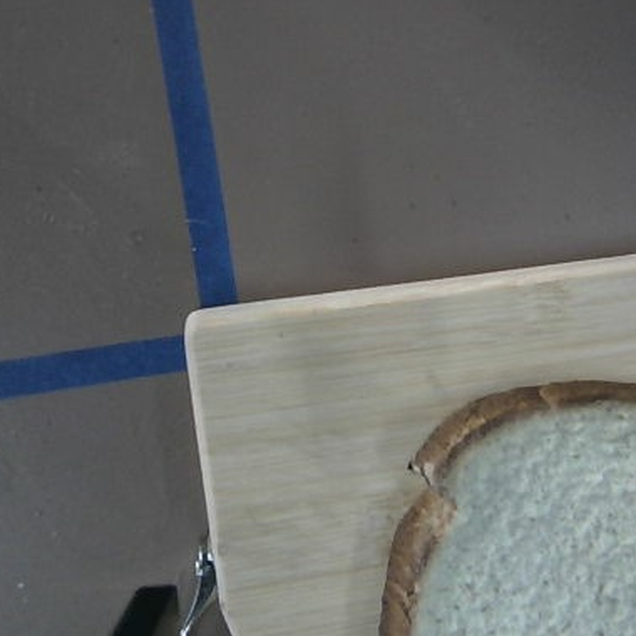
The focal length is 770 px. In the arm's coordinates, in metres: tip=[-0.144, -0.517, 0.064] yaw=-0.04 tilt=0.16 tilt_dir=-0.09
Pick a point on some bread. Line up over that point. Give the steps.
Bread: pixel (574, 492)
Spot straight below the gripper: (368, 518)
Offset right in the image ≈ 0.053 m
Offset up in the image ≈ 0.007 m
Image right, in the arm's axes = (cos(yaw), sin(yaw)) = (cos(-0.04), sin(-0.04)) = (0.999, -0.040)
Image up, in the arm's axes = (-sin(yaw), cos(yaw)) = (0.040, 0.999)
Move = offset right × image right + offset up × image up = 0.053 × (0.999, -0.040) + 0.007 × (0.040, 0.999) = (0.053, 0.005) m
Target = tip + move = (-0.144, -0.517) + (0.053, 0.005) = (-0.091, -0.512) m
Distance to move = √(0.053² + 0.005²) = 0.053 m
Lined up before moving (within 0.02 m)? 0.053 ≥ 0.02, so no
